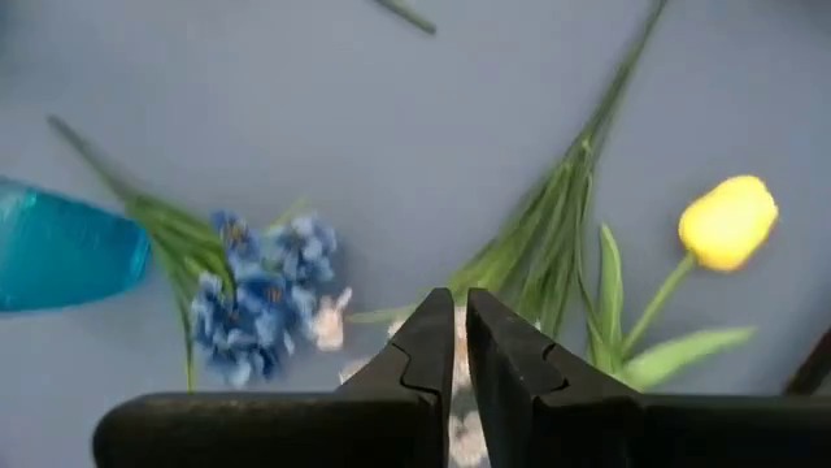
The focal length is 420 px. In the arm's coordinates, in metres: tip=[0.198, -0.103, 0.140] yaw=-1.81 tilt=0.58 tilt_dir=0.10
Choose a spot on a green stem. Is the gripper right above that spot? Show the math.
Green stem: pixel (684, 267)
Where the gripper would land: (491, 312)
Offset right in the picture ≈ 0.110 m
Offset up in the picture ≈ 0.025 m
Picture right, in the arm's axes = (cos(yaw), sin(yaw)) = (cos(-1.81), sin(-1.81)) = (-0.237, -0.972)
Picture up, in the arm's axes = (-sin(yaw), cos(yaw)) = (0.972, -0.237)
Move = offset right × picture right + offset up × picture up = 0.110 × (-0.237, -0.972) + 0.025 × (0.972, -0.237) = (-0.002, -0.113) m
Target = tip + move = (0.198, -0.103) + (-0.002, -0.113) = (0.196, -0.216) m
Length of the move = √((-0.002)² + (-0.113)²) = 0.113 m
Lined up (within 0.02 m)? 0.113 ≥ 0.02, so no
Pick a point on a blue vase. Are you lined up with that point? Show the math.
Blue vase: pixel (73, 247)
Where the gripper would land: (491, 312)
Offset right in the picture ≈ -0.231 m
Offset up in the picture ≈ 0.035 m
Picture right, in the arm's axes = (cos(yaw), sin(yaw)) = (cos(-1.81), sin(-1.81)) = (-0.237, -0.972)
Picture up, in the arm's axes = (-sin(yaw), cos(yaw)) = (0.972, -0.237)
Move = offset right × picture right + offset up × picture up = -0.231 × (-0.237, -0.972) + 0.035 × (0.972, -0.237) = (0.089, 0.216) m
Target = tip + move = (0.198, -0.103) + (0.089, 0.216) = (0.287, 0.113) m
Length of the move = √(0.089² + 0.216²) = 0.234 m
Lined up (within 0.02 m)? 0.234 ≥ 0.02, so no
